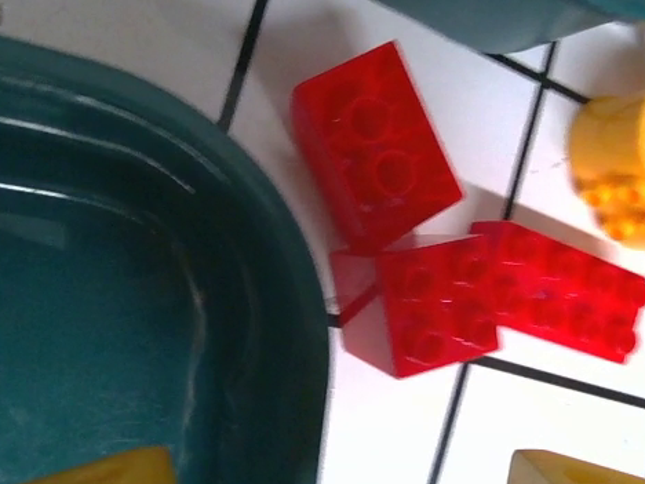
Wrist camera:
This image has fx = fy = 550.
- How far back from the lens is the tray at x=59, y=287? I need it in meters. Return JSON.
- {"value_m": 0.140}
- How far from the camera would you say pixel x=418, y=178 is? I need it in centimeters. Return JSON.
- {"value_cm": 15.2}
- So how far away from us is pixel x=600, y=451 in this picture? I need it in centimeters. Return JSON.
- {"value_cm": 20.3}
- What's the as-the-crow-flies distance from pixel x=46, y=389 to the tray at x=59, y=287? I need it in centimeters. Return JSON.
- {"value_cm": 2.7}
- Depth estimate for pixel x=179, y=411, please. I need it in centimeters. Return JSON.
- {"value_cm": 14.8}
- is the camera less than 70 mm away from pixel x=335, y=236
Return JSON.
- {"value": false}
